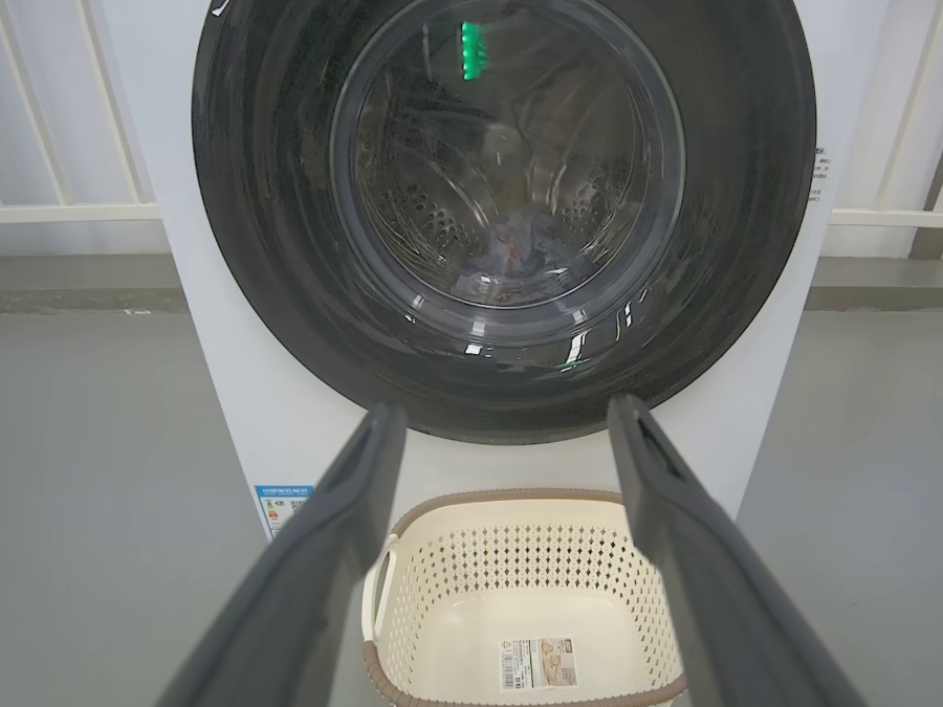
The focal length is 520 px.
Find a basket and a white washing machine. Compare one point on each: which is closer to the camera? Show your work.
Basket: at (516, 619), depth ≈ 55.8 cm
White washing machine: at (478, 146), depth ≈ 43.5 cm
Compare the depths: 43.5 < 55.8
Closer: white washing machine
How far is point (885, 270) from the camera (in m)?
1.334
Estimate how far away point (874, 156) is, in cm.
127.0
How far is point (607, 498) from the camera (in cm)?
54.8
